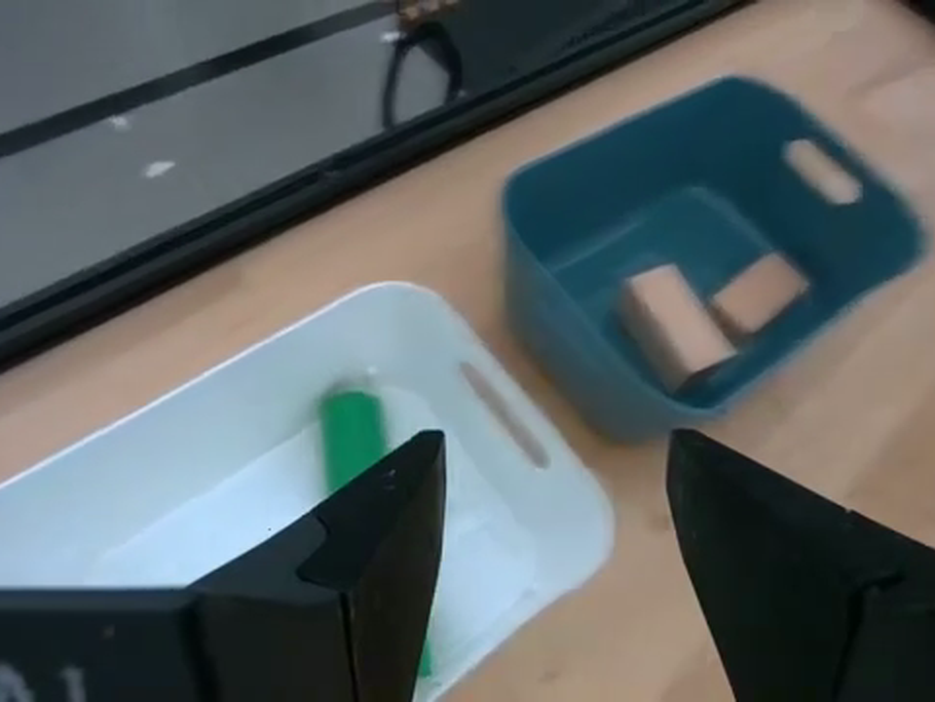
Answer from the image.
Input: Where should a robot be, right or left of the teal bin near x=676, y=192, to push it away from the side edge of the picture it's nearest?
Output: right
Input: To hold on to the teal bin near x=676, y=192 with a single half-width crop, which side should I cut away, right or left?
Output: left
Input: To push the block near x=669, y=320 off the farther of the photo's left and right edges, which side of it do I poke, left or right?
Output: right
